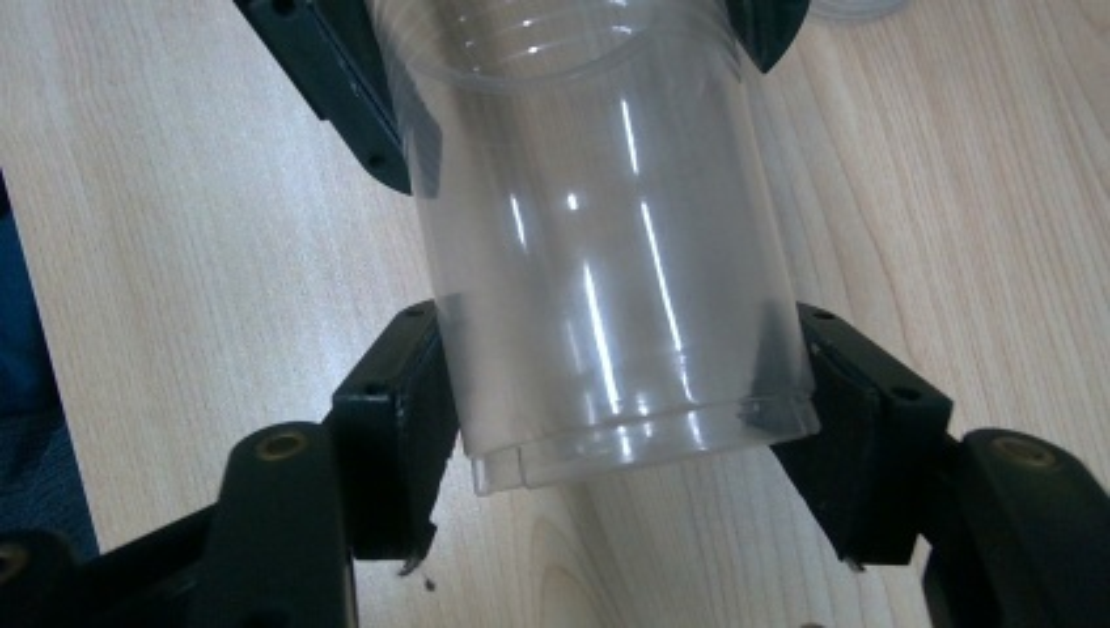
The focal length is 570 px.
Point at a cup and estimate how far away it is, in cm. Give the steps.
Position in the image: (613, 302)
Opposite edges: (427, 253), (763, 180)
Apparent span = √((763 - 427)² + (253 - 180)²) = 344 px
Physical span ≈ 4.9 cm
Distance = focal length · physical span / apparent span = 570 · 4.9 / 344 = 8.1 cm
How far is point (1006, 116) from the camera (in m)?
0.187
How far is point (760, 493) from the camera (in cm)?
17.8
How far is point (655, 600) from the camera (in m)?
0.175
